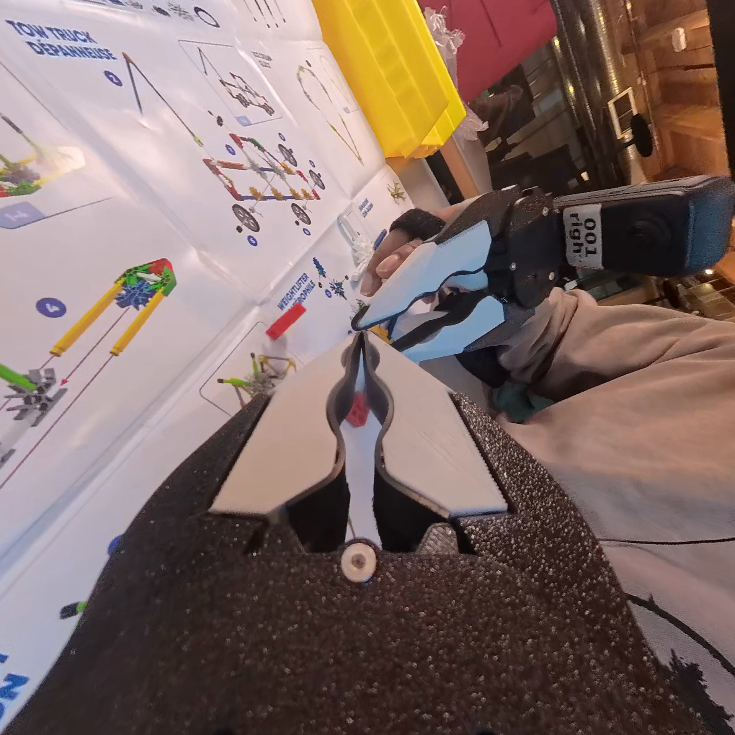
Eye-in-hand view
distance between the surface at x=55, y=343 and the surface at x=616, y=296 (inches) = 242
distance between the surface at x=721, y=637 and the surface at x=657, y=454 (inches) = 5
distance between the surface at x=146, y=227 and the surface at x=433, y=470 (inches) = 6
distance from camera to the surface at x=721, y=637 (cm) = 18
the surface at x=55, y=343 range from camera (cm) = 10
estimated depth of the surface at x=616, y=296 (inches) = 186
